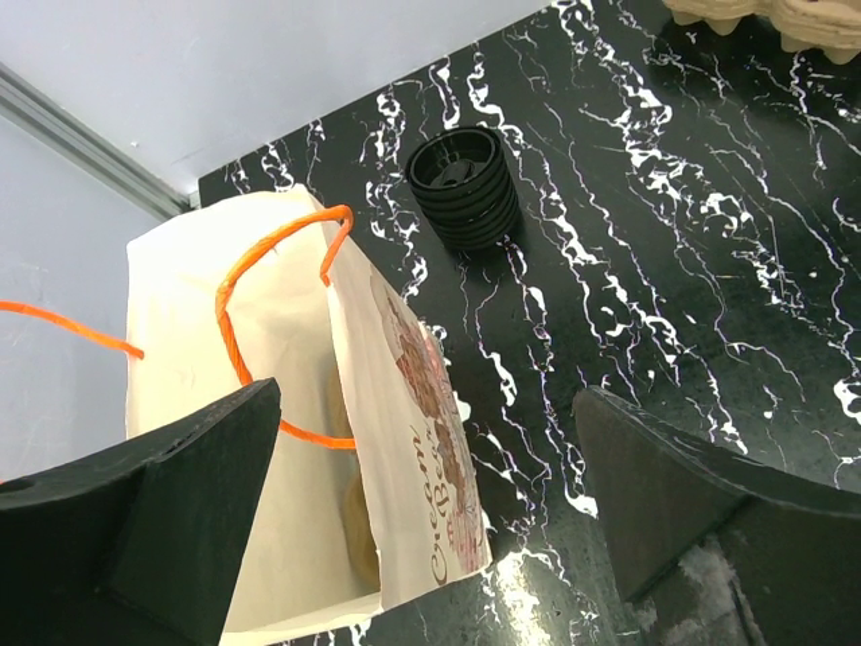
axial distance tip to the paper bag at column 300, row 329:
197 mm
